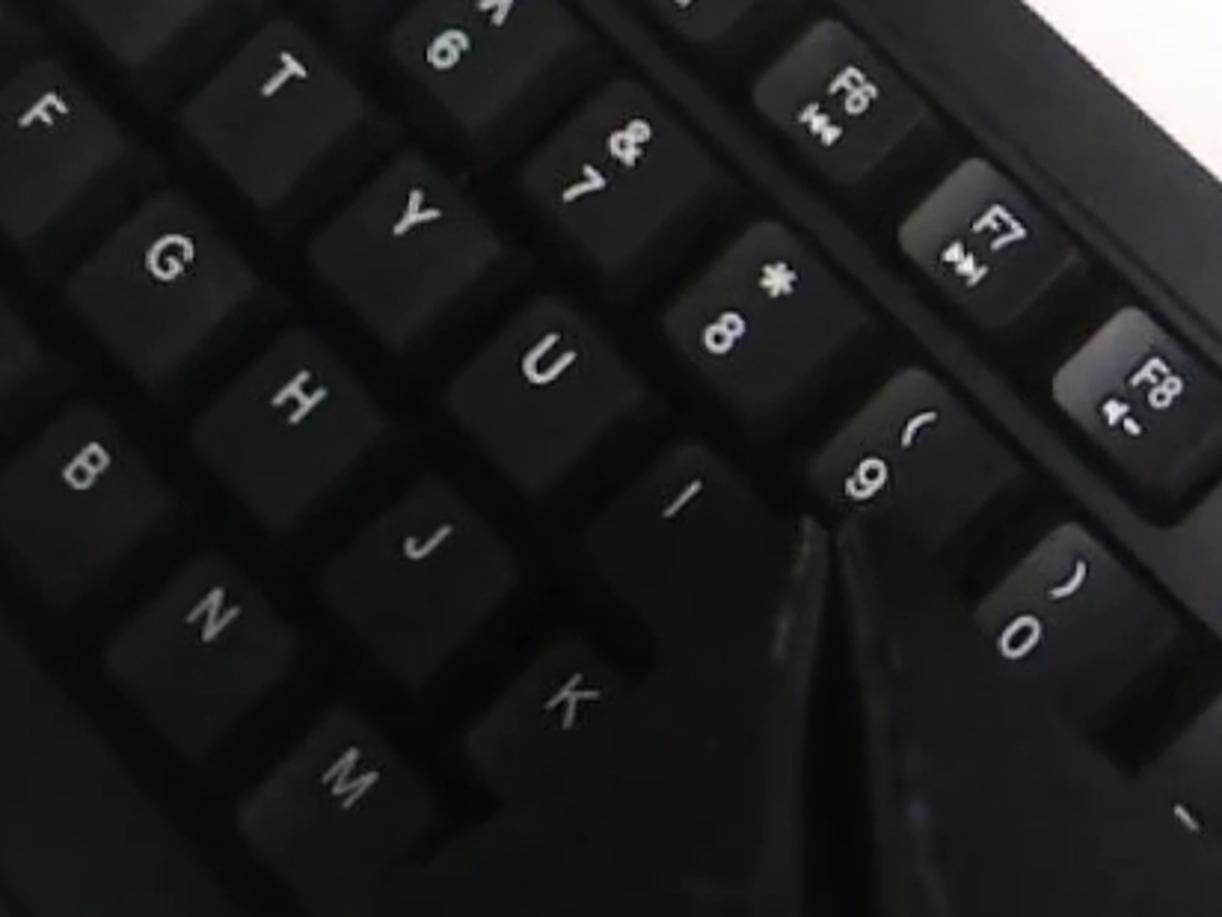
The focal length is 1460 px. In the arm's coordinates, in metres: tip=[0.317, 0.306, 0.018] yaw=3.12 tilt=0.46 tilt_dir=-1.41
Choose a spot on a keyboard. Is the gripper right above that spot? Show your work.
Keyboard: at (452, 170)
Where the gripper would land: (834, 685)
Offset right in the image ≈ -0.038 m
Offset up in the image ≈ 0.046 m
Image right, in the arm's axes = (cos(yaw), sin(yaw)) = (cos(3.12), sin(3.12)) = (-1.000, 0.022)
Image up, in the arm's axes = (-sin(yaw), cos(yaw)) = (-0.022, -1.000)
Move = offset right × image right + offset up × image up = -0.038 × (-1.000, 0.022) + 0.046 × (-0.022, -1.000) = (0.037, -0.047) m
Goal = tip + move = (0.317, 0.306) + (0.037, -0.047) = (0.354, 0.259) m
Length of the move = √(0.037² + (-0.047)²) = 0.060 m
Lined up (within 0.02 m)? 0.060 ≥ 0.02, so no
